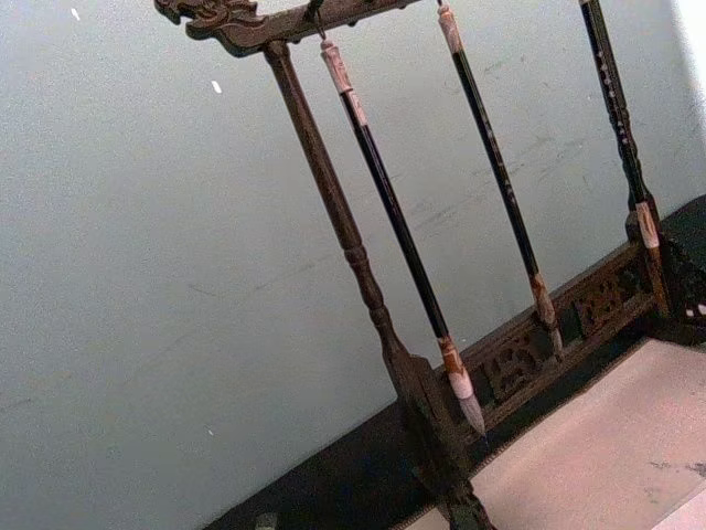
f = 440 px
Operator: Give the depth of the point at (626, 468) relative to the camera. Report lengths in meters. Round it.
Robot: 0.30 m.
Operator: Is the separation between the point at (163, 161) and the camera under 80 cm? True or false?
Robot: True.
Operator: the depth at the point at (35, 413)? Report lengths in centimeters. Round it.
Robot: 35 cm.
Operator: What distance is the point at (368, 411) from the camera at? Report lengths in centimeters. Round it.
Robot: 45 cm.
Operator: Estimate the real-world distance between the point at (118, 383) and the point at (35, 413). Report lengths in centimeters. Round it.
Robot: 6 cm.
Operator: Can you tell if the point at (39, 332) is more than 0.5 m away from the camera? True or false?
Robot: False.
